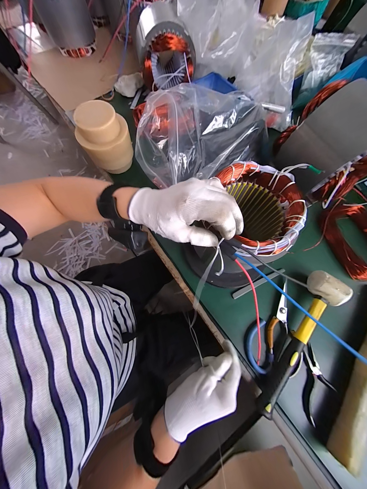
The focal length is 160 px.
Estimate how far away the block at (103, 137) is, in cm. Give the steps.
Edges: (80, 104), (130, 167)
Actual size across the view: about 19.1 cm
Size in pixels = sqrt((130 - 80)^2 + (167 - 104)^2) = 80 px
Depth = focal length * actual size / size in pixels = 160 * 19.1 / 80 = 38.2 cm
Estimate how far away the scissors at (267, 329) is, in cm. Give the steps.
Edges: (284, 296), (251, 367)
Actual size across the view: about 15.8 cm
Size in pixels = sqrt((284 - 251)^2 + (367 - 296)^2) = 78 px
Depth = focal length * actual size / size in pixels = 160 * 15.8 / 78 = 32.4 cm
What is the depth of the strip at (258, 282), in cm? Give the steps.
Edges: (232, 297), (284, 269)
Actual size across the view: about 12.9 cm
Size in pixels = sqrt((284 - 232)^2 + (297 - 269)^2) = 59 px
Depth = focal length * actual size / size in pixels = 160 * 12.9 / 59 = 35.0 cm
